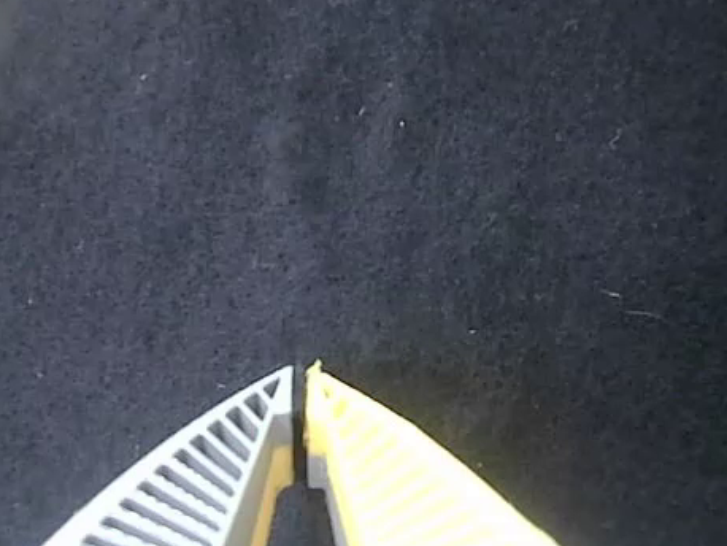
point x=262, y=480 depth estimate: 109 mm
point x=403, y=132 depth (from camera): 142 mm
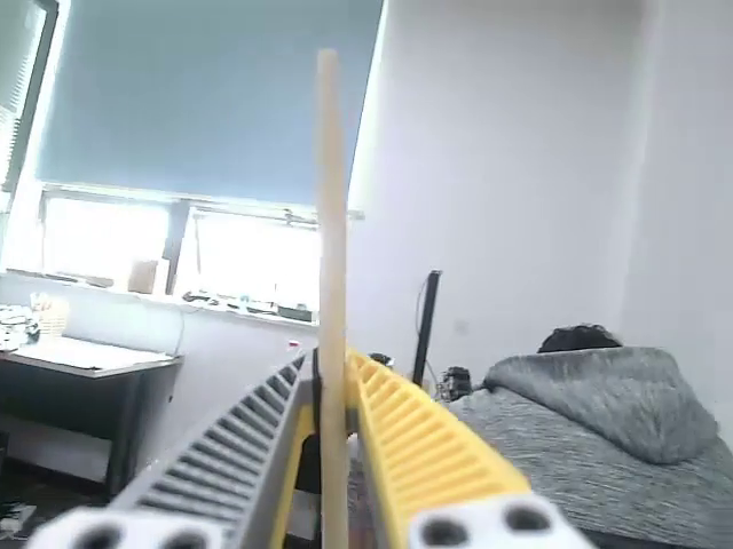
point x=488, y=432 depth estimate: 888 mm
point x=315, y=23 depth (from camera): 2446 mm
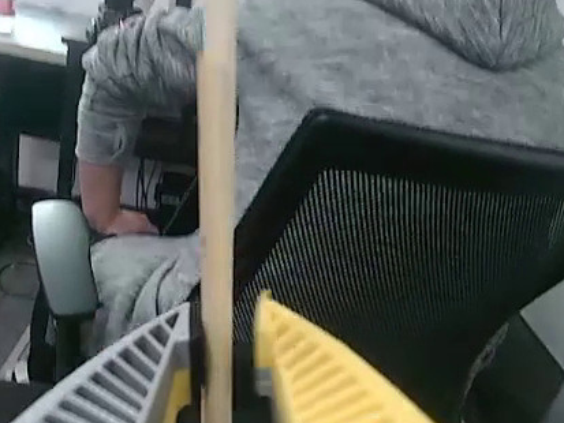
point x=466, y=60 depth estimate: 737 mm
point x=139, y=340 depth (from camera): 114 mm
